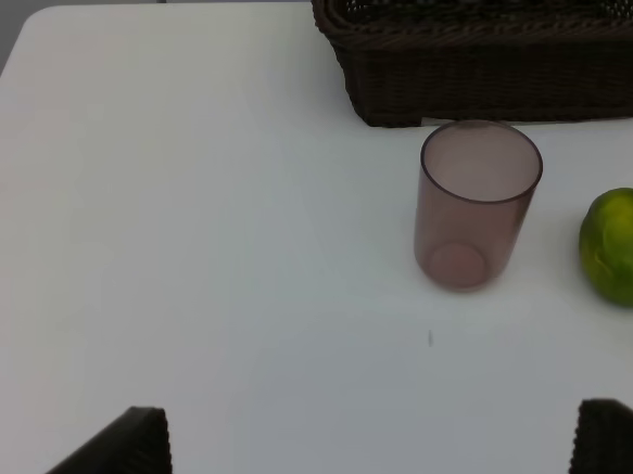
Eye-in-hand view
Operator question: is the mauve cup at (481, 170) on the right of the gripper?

yes

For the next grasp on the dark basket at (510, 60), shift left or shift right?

right

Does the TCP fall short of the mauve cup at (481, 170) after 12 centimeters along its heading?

yes

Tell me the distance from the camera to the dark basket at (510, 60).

46.8 centimeters

